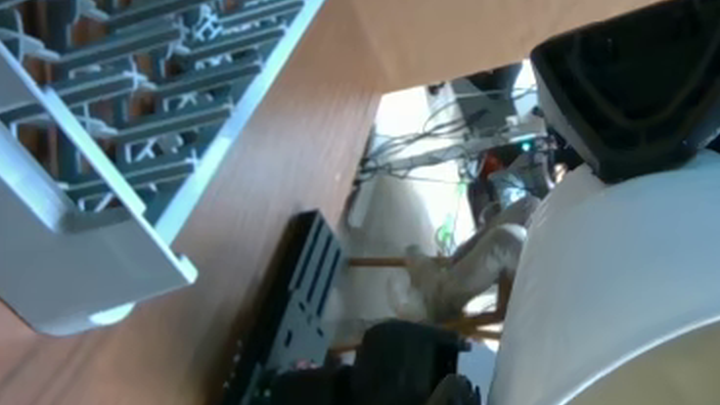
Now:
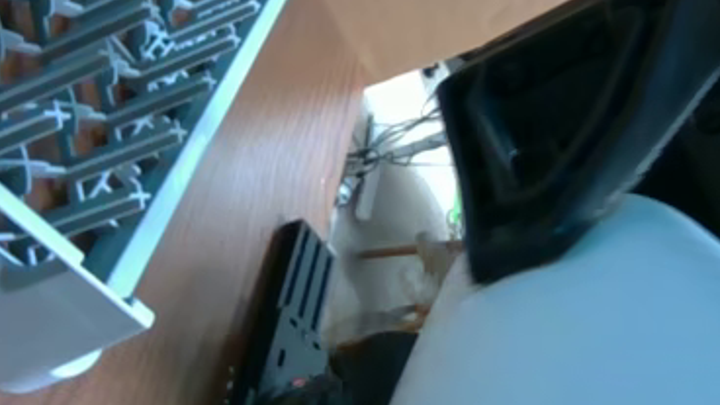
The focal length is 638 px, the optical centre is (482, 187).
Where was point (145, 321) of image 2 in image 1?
[189, 277]
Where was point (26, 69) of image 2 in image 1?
[91, 35]
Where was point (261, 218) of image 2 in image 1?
[279, 204]
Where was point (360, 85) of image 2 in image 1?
[381, 90]
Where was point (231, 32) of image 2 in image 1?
[275, 24]
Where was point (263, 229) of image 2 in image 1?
[280, 215]
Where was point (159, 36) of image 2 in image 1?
[210, 19]
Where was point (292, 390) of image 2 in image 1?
[296, 370]
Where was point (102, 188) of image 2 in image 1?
[147, 154]
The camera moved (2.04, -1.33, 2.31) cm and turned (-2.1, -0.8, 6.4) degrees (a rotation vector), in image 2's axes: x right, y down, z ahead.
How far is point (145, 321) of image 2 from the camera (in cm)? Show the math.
Same point in image 1: (189, 277)
Lens distortion: small
Without the rotation = (189, 277) rotated by (2.1, 0.8, -6.4) degrees = (212, 284)
Shift in x = 212 − 145 = 67 px
Pixels from centre = 212 − 482 = -270 px
Depth = (focal length × move right − pixels from centre × move ahead) / shift = (638 × 2.04 − (-270) × 2.31) / 67 = (1301.52 − (-623.7)) / 67 = 1925.22 / 67 = 28.7 cm
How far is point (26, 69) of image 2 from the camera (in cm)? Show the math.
Same point in image 1: (91, 35)
Lens distortion: too large to triangulate
Estimated depth ≈ 37.4 cm
